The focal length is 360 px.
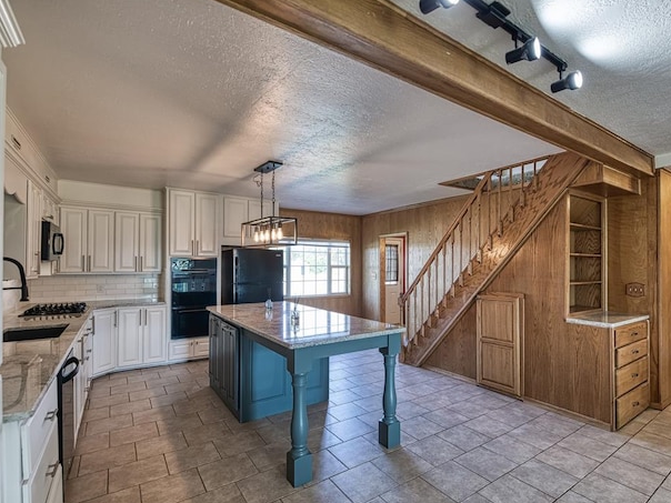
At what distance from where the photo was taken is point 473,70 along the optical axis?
1.90m

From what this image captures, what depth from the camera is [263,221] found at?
400 centimetres

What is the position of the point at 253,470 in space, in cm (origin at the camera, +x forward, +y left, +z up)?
(249, 57, -153)

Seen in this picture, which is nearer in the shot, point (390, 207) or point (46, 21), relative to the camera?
point (46, 21)

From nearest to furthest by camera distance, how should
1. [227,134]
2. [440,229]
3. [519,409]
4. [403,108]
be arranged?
[403,108]
[227,134]
[519,409]
[440,229]

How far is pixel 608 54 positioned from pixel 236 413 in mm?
3691

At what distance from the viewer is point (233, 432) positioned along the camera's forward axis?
120 inches

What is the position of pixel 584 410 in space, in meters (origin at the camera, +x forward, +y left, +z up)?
(3.36, -2.29, -1.46)

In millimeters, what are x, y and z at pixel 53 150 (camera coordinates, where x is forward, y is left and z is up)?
(3389, 2668, 955)

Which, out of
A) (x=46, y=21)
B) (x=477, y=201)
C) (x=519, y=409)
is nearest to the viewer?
(x=46, y=21)

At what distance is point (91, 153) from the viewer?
3.50 metres

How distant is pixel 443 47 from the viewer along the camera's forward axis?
175cm

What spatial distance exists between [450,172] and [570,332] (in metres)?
2.09

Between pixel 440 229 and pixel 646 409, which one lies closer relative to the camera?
pixel 646 409

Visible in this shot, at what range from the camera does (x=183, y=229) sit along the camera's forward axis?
16.9 ft

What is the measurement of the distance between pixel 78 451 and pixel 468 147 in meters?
4.12

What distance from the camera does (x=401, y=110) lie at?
2574mm

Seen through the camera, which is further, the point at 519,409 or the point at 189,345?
the point at 189,345

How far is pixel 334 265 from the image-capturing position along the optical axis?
7.69 meters

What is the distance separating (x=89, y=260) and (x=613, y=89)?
221 inches

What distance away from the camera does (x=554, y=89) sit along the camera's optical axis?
82.3 inches

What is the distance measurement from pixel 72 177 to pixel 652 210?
653 cm

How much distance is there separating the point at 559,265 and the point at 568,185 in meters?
0.78
